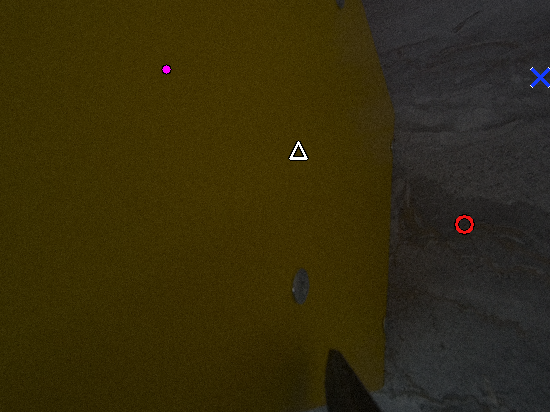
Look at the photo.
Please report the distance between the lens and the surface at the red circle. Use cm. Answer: 20.8 cm from the camera.
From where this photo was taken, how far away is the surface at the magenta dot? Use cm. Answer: The depth is 5.9 cm.
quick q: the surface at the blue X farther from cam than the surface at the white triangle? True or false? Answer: true
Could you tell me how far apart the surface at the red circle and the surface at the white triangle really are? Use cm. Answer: Estimated: 16.0 cm.
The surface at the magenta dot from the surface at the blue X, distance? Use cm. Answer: I'd say 26.8 cm.
